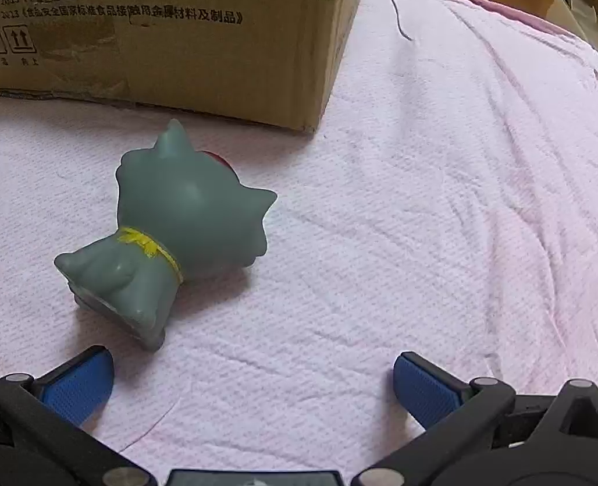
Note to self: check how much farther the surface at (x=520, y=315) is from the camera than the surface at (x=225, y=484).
105mm
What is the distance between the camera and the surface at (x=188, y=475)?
60mm
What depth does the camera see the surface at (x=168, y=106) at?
204mm
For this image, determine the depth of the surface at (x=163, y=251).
129mm
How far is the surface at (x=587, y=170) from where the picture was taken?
219mm
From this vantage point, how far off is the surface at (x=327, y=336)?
155mm
